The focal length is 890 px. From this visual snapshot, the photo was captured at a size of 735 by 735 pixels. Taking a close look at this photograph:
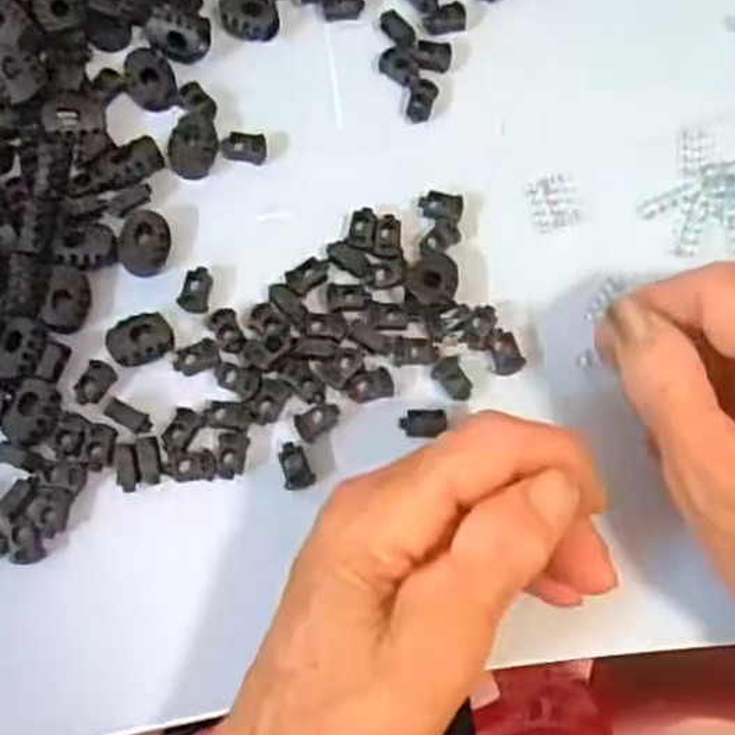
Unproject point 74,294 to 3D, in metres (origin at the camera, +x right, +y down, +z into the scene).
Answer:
(-0.099, -0.024, 0.302)

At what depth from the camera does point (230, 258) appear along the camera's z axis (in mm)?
312

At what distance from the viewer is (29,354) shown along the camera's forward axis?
0.294 m

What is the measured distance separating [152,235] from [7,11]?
96 mm

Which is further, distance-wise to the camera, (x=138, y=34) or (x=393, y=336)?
(x=138, y=34)

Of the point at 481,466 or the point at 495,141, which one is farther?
the point at 495,141

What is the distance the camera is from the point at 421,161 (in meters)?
0.322

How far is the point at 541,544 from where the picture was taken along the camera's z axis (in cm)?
22.2

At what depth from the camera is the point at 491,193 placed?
31.8 cm

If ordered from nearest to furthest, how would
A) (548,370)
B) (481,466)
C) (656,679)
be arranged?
(481,466) → (548,370) → (656,679)

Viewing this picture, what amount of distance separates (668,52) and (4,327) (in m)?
0.253

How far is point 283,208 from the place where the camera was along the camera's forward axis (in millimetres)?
318

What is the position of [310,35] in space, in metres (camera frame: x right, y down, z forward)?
(-0.021, -0.123, 0.337)

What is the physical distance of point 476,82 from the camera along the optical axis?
1.079ft

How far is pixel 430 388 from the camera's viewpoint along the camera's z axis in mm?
294

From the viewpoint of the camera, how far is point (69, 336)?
30.0 cm

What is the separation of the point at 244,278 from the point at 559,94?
132 millimetres

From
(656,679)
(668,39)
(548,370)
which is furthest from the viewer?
(656,679)

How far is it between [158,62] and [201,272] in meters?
0.082

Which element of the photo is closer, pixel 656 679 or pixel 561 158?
pixel 561 158

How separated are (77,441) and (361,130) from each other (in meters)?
0.149

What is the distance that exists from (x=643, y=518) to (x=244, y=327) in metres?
0.146

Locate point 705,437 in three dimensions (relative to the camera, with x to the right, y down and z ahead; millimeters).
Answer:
(90, 19, 235)
